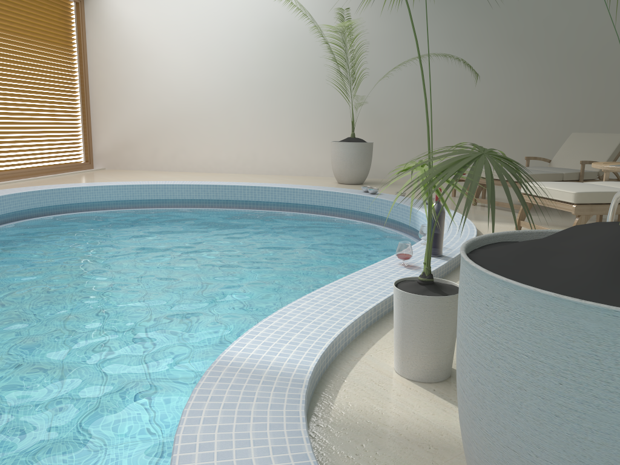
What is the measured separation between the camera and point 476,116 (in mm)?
8841

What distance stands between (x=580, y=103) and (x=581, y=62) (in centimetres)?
62

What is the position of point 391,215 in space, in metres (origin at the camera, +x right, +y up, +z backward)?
(0.91, 0.19, -6.01)

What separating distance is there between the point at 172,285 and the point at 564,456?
10.8 feet

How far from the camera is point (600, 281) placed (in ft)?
2.95

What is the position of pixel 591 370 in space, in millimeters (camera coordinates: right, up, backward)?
(412, -201, -784)

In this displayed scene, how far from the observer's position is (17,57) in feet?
26.8

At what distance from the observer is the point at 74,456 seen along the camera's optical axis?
1.86m

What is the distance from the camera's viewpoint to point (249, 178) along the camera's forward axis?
346 inches

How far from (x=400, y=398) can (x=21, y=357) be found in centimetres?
190

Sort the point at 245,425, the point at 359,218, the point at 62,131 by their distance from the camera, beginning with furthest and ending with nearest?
the point at 62,131 > the point at 359,218 > the point at 245,425

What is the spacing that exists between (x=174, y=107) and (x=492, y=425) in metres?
9.38

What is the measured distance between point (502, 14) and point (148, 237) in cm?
661

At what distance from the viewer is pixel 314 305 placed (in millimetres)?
2448

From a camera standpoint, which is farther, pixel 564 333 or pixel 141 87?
pixel 141 87

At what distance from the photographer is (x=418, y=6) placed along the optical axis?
28.4 feet

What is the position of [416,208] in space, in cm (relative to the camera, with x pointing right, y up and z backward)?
(108, 24, -544)

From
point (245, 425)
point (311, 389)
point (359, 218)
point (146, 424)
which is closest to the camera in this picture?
point (245, 425)

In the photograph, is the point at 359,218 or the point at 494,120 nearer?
the point at 359,218

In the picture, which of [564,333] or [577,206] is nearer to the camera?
[564,333]

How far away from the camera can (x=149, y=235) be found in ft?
18.1

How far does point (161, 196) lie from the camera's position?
7.15 m

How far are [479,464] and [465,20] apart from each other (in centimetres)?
876
